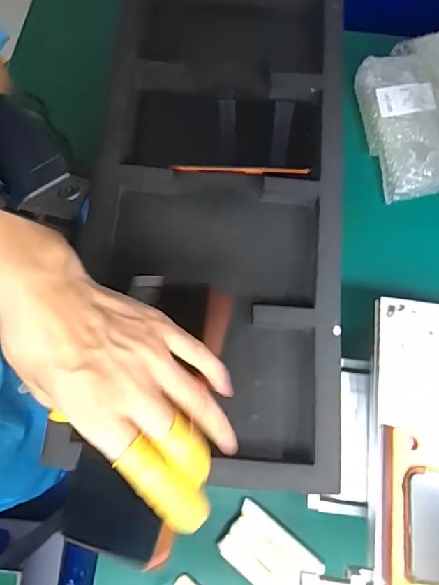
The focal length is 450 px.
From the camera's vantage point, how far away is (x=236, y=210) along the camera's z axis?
405 mm

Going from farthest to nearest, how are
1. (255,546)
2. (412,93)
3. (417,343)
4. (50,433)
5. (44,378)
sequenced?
1. (412,93)
2. (255,546)
3. (417,343)
4. (50,433)
5. (44,378)

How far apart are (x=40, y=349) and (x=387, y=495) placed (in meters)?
0.28

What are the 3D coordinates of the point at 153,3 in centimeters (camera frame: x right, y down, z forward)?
(-7.1, -31.1, 45.4)

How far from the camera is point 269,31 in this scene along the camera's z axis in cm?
44.2

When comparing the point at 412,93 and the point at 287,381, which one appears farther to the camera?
the point at 412,93

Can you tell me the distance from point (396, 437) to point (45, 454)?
0.27m

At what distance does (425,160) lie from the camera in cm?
50.7

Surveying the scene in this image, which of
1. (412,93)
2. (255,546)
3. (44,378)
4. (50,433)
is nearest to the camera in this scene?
(44,378)

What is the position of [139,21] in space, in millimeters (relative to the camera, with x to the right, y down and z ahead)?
(-88, -301, 470)

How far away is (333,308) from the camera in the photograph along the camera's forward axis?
362 mm

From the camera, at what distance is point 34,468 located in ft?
1.84

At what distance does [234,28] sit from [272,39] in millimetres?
42

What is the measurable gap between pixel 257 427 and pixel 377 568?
141mm

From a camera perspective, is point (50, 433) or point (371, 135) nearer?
point (50, 433)

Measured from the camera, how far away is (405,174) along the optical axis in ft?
1.70

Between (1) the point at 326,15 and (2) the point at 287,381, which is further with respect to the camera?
(1) the point at 326,15

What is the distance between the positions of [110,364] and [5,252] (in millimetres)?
80

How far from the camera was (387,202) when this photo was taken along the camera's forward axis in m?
0.54

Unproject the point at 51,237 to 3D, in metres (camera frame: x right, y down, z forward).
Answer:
(-0.094, -0.031, 0.247)

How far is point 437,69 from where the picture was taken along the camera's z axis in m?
0.53

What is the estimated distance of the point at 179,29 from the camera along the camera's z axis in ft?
1.53

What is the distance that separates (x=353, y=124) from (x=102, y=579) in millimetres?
573
